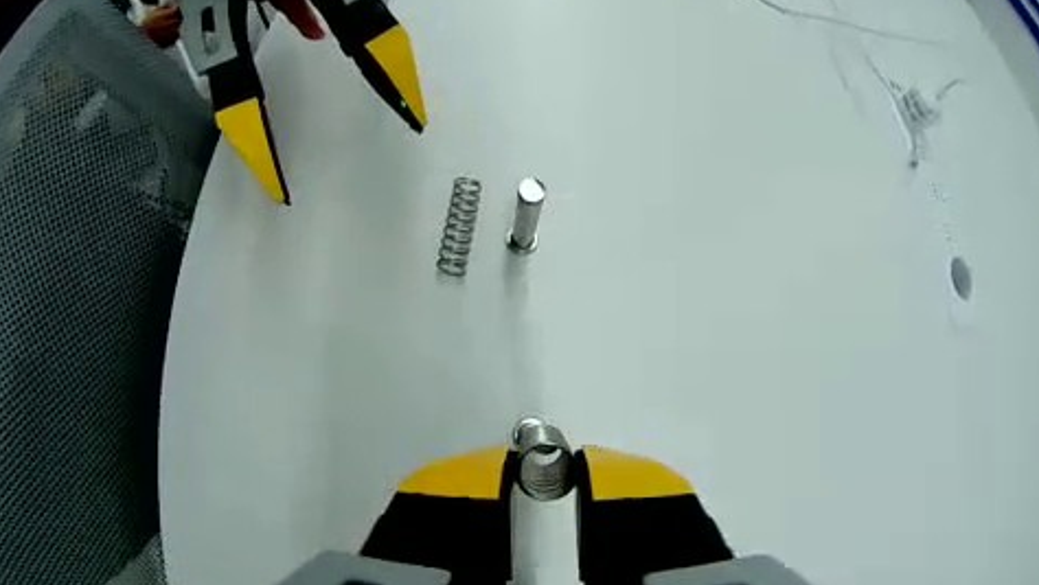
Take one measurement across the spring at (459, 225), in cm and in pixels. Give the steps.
Actual span ≈ 5.4 cm
Endpoints: (449, 275), (470, 178)
Span in pixels = √((470 − 449)² + (275 − 178)²) = 99 px
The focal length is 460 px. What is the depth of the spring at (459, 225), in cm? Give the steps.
Depth = focal length × actual span ÷ span in pixels = 460 × 5.4 ÷ 99 = 25.1 cm
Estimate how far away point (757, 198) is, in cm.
28.5
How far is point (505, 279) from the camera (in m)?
0.241
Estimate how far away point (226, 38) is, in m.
0.151
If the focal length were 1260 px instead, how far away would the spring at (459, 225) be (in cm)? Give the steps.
Depth = focal length × actual span ÷ span in pixels = 1260 × 5.4 ÷ 99 = 68.7 cm
